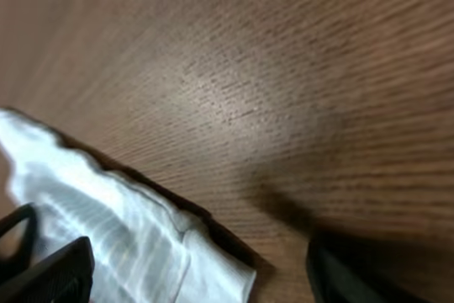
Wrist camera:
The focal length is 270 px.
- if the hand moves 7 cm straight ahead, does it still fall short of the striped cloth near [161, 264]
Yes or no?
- No
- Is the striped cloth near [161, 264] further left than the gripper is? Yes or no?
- Yes
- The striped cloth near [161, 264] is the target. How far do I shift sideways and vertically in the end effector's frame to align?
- Left: 2.6 cm, down: 5.3 cm
